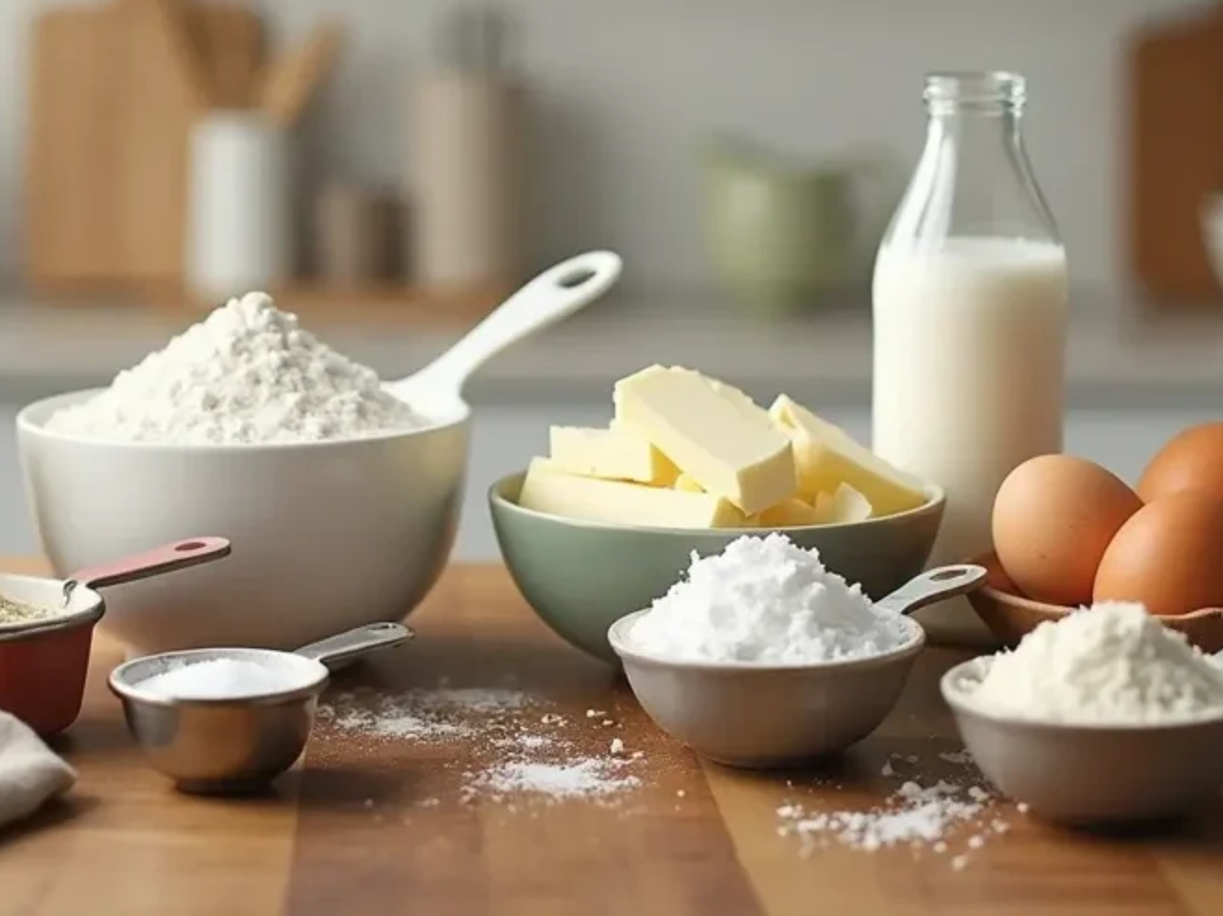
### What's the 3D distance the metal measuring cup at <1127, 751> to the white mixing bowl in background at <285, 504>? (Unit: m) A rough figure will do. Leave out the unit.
0.30

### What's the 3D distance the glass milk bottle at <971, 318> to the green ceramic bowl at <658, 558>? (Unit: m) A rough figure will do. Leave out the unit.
0.16

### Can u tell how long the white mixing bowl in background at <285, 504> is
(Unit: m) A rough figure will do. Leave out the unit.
0.20

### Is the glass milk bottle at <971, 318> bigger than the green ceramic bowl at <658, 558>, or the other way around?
glass milk bottle

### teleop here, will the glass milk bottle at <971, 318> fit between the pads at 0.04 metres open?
no

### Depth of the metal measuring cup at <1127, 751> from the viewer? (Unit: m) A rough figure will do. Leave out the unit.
0.97

